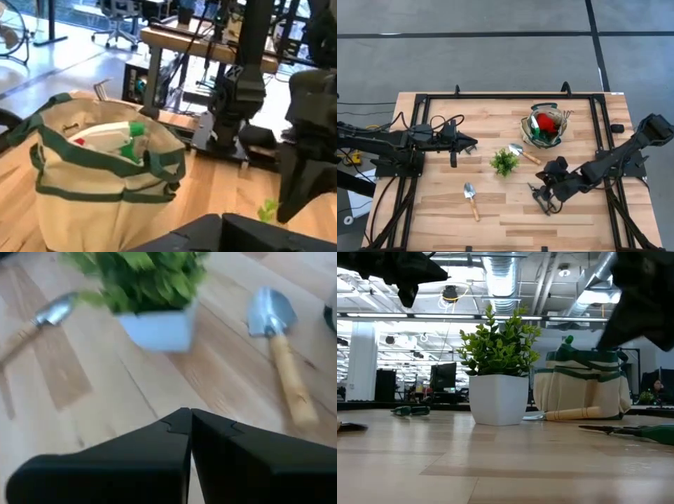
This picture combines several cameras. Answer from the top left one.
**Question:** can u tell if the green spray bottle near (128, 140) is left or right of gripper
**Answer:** left

